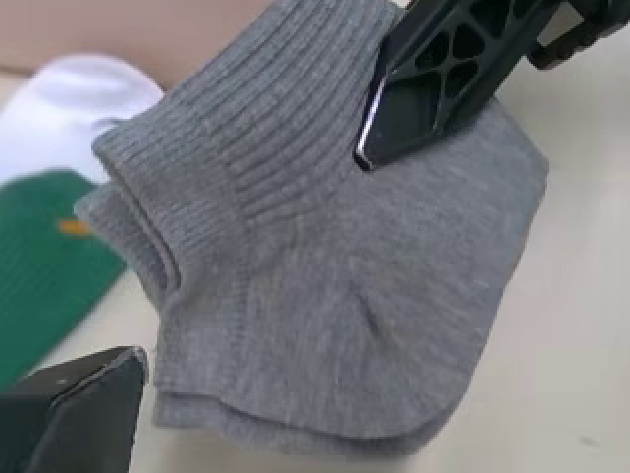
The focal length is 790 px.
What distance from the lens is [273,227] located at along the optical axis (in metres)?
0.17

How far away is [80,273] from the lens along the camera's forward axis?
1.030 feet

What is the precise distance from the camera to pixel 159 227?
0.16 m

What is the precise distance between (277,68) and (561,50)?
0.10 metres

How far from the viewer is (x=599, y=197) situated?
34.0cm

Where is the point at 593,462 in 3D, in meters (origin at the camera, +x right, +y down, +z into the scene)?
(0.086, 0.070, 0.237)

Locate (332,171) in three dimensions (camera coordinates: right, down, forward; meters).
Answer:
(0.004, -0.014, 0.176)

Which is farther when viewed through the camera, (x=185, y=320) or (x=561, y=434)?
(x=561, y=434)

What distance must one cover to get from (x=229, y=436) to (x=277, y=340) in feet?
0.08

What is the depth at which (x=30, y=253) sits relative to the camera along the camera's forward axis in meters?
0.32

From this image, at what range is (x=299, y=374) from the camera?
0.577ft

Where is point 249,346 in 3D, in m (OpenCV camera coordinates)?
(-0.014, 0.024, 0.174)

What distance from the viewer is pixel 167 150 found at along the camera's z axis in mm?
162

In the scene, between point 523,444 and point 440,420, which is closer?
point 440,420

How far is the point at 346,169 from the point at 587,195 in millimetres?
197

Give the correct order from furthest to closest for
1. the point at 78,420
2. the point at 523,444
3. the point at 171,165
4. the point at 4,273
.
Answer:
1. the point at 4,273
2. the point at 523,444
3. the point at 171,165
4. the point at 78,420

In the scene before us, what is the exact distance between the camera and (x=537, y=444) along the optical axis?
0.797ft

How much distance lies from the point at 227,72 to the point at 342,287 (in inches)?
2.09

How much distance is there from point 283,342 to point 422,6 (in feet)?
0.27

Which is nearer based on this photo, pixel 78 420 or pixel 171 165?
pixel 78 420

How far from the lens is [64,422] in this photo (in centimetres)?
7.3

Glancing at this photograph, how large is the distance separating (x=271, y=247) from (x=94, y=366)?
8.9 centimetres

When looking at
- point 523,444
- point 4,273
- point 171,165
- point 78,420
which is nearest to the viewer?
point 78,420
